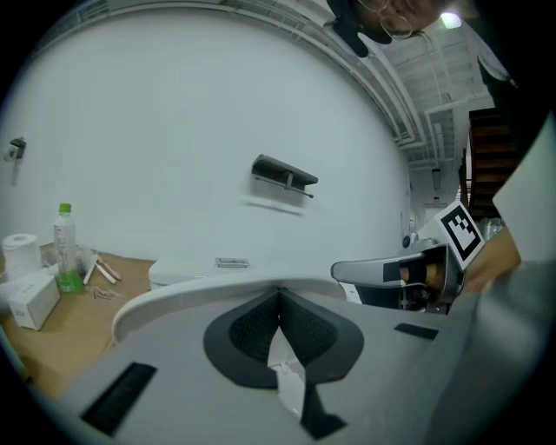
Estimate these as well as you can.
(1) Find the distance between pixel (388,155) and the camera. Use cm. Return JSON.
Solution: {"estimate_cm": 125.6}
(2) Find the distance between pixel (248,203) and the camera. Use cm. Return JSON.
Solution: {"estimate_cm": 51.8}
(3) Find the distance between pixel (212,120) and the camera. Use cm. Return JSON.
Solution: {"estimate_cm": 42.4}
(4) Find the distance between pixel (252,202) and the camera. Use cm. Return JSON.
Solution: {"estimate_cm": 52.6}
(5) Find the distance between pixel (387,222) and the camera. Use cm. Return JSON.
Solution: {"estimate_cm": 121.8}
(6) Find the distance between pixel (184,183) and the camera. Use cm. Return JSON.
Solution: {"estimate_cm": 40.4}
